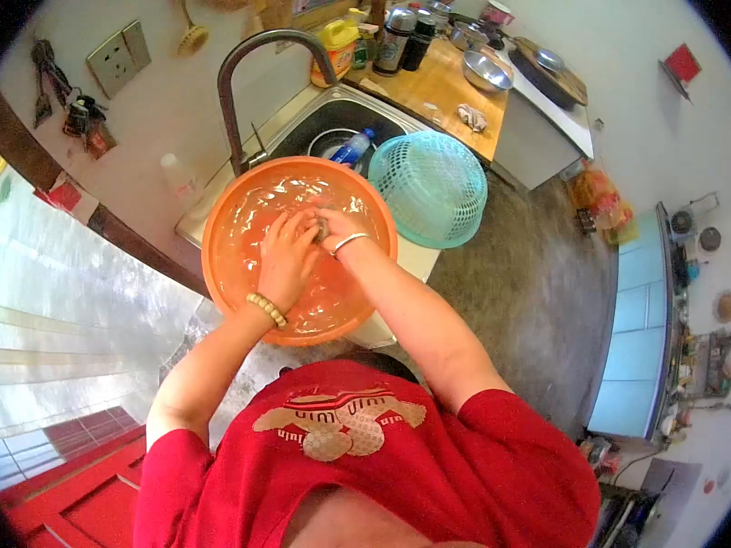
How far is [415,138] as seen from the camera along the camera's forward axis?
633 mm

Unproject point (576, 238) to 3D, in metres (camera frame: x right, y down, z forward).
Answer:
(1.735, -0.310, 1.818)

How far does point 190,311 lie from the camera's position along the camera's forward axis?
1118 mm

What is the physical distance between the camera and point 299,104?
0.706m

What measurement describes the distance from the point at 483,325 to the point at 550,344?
0.585 m

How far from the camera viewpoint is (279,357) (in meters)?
1.193

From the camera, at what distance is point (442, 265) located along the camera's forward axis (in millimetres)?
1536

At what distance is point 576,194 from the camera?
1.867 meters

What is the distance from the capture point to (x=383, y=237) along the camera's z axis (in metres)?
0.557

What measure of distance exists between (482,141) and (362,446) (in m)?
0.935

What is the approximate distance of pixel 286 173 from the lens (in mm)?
542

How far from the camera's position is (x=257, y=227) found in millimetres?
525

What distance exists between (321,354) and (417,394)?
1.005 metres

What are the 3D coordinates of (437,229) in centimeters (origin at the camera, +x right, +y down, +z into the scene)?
(17.5, -10.8, 66.4)

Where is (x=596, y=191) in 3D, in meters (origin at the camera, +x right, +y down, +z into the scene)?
(2.119, -0.785, 1.836)
